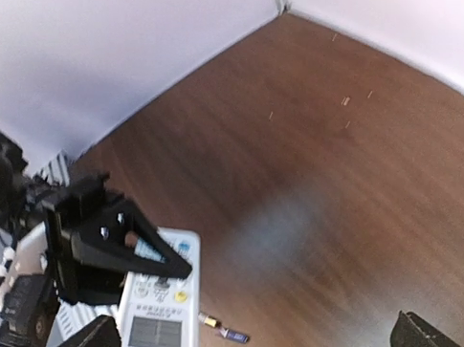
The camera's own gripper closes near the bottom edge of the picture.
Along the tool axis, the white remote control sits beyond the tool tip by 6.5 cm.
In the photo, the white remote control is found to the left of the gripper.
